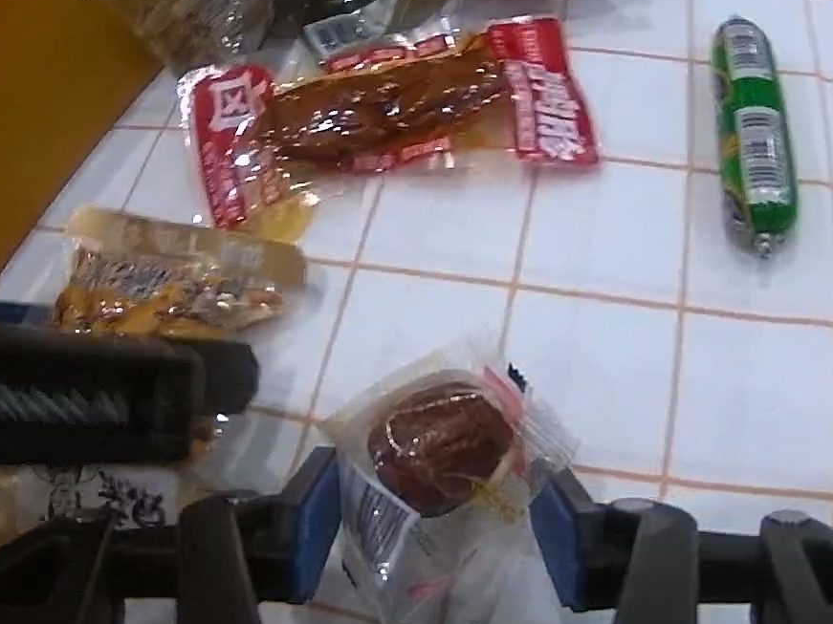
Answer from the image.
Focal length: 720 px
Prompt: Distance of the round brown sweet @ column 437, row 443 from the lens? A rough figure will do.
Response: 14 centimeters.

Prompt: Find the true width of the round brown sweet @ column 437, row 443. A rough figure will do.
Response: 3 centimeters.

